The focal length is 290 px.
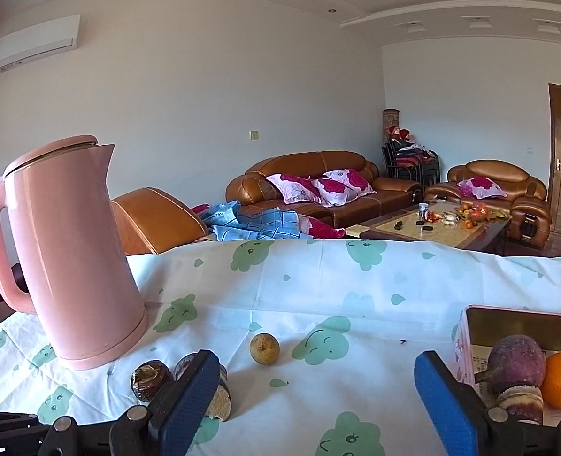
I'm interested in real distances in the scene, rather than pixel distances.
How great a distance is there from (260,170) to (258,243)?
2483mm

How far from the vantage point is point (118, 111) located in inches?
78.81

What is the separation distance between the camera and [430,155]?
12.131ft

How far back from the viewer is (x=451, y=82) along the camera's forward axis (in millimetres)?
3351

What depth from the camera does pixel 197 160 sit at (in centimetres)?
254.4

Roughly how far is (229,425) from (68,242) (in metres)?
0.222

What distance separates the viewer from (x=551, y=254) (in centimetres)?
210.4

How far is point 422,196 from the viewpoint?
10.723 ft

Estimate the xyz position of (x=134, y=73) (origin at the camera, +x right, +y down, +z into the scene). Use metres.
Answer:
(-1.288, -1.380, 2.012)

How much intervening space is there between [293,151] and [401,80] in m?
2.435

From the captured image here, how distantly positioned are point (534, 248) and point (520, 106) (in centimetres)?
209.4

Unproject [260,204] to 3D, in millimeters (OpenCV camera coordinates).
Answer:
(-171, -199, 2435)

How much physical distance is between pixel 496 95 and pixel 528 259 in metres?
4.248

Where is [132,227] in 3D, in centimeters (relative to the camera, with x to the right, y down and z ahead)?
(-66.0, -2.5, 116.5)

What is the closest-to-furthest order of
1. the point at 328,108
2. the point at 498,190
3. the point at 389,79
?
the point at 498,190 → the point at 328,108 → the point at 389,79

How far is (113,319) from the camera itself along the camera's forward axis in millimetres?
261

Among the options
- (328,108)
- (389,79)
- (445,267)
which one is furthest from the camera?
(389,79)

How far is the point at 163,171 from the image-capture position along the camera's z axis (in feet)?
7.697

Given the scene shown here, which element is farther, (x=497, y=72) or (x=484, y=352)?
(x=497, y=72)

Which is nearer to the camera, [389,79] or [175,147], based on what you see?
[175,147]

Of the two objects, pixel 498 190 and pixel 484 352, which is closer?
pixel 484 352

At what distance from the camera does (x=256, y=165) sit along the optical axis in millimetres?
2879

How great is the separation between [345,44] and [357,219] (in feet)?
9.242
